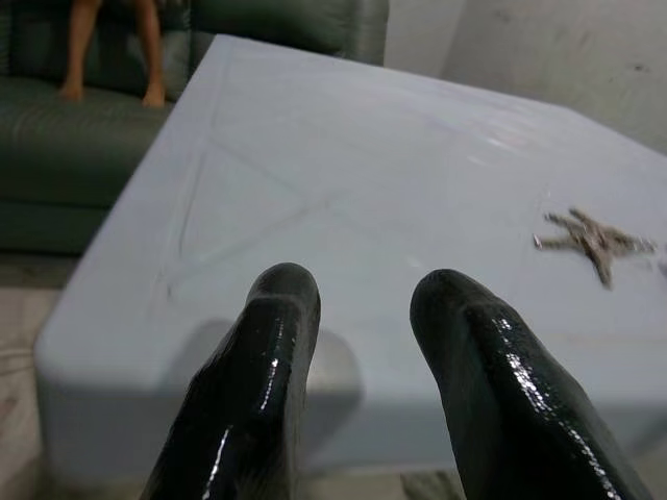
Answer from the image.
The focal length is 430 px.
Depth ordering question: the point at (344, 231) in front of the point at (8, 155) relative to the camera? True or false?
True.
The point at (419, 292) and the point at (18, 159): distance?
Just about 110.1cm.
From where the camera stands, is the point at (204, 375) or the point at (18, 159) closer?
The point at (204, 375) is nearer.
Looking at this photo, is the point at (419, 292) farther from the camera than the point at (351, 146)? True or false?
False.
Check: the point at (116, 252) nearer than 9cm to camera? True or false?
False.
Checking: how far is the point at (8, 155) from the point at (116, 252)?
~99.3cm
